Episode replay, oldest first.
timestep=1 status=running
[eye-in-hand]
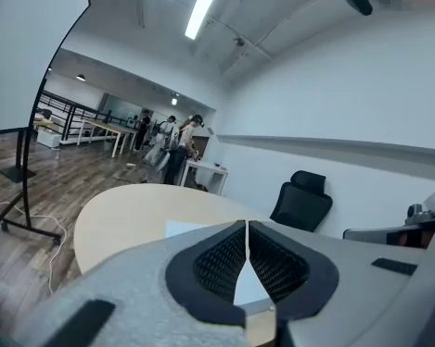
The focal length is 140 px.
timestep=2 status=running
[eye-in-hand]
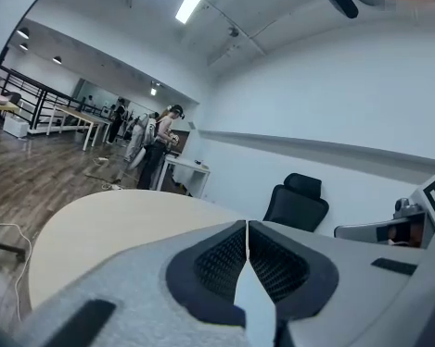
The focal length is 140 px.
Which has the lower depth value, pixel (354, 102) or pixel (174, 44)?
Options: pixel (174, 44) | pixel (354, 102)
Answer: pixel (354, 102)
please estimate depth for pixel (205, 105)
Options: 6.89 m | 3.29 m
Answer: 3.29 m
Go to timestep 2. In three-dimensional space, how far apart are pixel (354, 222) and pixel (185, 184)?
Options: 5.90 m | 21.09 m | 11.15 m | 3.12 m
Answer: 3.12 m
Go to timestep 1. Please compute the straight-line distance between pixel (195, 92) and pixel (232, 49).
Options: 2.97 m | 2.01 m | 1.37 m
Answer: 1.37 m
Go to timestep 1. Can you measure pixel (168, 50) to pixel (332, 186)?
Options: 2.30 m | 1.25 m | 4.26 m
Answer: 4.26 m
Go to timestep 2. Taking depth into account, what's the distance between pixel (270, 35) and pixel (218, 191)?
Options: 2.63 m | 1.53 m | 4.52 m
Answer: 2.63 m
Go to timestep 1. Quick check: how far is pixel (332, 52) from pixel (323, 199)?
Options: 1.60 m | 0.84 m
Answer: 1.60 m
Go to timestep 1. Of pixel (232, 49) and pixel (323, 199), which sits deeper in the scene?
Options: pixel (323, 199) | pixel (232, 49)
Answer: pixel (232, 49)
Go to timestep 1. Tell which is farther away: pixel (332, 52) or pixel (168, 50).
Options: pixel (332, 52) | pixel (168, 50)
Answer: pixel (168, 50)
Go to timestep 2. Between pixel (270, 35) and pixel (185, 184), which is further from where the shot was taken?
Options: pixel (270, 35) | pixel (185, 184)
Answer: pixel (185, 184)
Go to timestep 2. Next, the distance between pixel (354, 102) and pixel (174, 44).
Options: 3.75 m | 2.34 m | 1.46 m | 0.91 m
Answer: 3.75 m
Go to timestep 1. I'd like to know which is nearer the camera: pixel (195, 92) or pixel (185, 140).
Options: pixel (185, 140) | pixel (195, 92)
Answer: pixel (185, 140)
